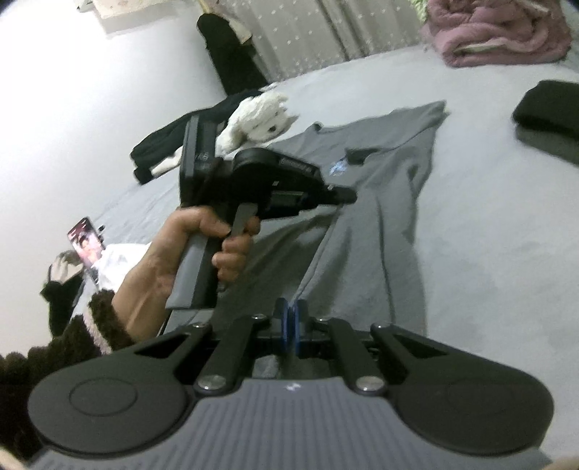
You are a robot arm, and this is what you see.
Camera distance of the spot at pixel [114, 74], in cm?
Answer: 134.7 cm.
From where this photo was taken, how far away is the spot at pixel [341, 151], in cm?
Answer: 43.9 cm.
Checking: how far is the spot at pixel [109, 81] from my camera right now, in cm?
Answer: 132.7 cm.
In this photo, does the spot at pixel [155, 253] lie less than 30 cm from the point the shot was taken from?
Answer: Yes.
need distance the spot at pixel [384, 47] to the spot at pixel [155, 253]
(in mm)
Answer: 2344 mm.
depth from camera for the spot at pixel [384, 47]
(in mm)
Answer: 1689 mm.
